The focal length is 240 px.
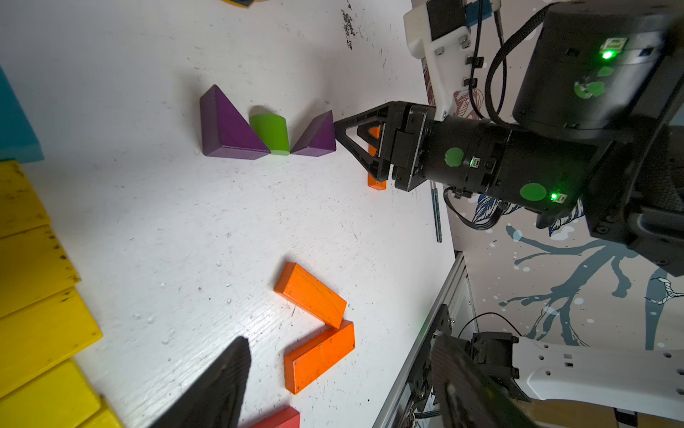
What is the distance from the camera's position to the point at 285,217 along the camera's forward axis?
9.29 inches

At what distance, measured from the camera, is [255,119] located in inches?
8.17

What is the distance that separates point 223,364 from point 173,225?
123 millimetres

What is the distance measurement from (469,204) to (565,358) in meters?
0.371

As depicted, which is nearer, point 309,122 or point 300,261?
point 300,261

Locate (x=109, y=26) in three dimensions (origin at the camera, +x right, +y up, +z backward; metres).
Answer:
(-0.142, 0.105, -0.147)

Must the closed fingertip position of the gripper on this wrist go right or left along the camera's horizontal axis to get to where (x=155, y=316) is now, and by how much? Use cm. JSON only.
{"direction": "left", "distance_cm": 11.9}

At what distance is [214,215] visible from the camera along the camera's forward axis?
18.6cm

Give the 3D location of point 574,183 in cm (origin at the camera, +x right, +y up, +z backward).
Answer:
(16.0, 1.6, -16.3)

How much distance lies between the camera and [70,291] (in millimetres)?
117

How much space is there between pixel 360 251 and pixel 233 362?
0.829ft

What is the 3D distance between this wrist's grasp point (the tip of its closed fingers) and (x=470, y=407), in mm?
46

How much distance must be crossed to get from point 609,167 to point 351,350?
10.62 inches

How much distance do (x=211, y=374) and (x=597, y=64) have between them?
0.701ft

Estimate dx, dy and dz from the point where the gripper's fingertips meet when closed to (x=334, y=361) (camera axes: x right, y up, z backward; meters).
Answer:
(-0.007, -0.101, -0.160)

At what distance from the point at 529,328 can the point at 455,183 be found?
2.266 ft

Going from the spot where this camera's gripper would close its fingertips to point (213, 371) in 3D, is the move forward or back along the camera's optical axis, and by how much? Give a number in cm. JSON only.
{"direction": "back", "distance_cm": 2.1}

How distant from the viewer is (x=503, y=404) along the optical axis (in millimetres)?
62

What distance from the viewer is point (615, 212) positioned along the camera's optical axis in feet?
0.494

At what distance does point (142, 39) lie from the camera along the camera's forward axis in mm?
159

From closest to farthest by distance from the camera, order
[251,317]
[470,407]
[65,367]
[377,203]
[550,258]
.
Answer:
[470,407] → [65,367] → [251,317] → [377,203] → [550,258]

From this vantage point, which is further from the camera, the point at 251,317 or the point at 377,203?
the point at 377,203

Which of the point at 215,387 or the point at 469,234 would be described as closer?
the point at 215,387

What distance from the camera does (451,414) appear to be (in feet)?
0.266

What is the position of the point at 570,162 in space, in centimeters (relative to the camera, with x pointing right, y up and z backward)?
(15.6, 3.0, -16.3)

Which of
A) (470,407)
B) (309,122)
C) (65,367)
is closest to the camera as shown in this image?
(470,407)

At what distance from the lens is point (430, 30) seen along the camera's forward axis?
7.66 inches
